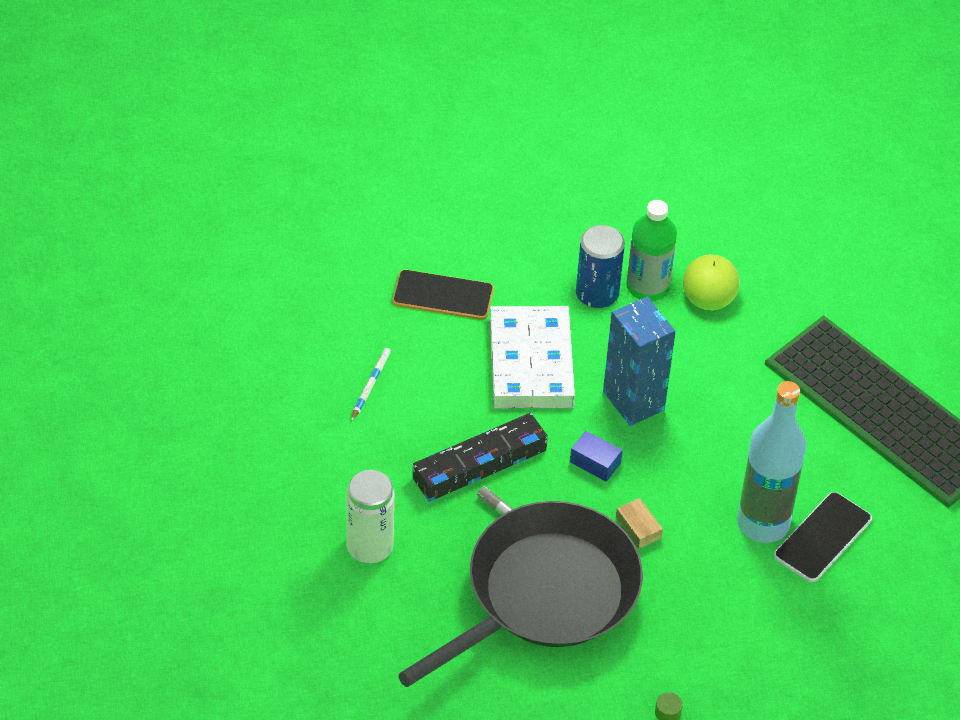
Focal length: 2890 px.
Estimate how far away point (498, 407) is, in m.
4.226
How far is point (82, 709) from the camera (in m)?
3.879
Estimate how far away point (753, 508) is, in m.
4.042
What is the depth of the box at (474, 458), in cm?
424.0
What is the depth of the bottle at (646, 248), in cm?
426.9
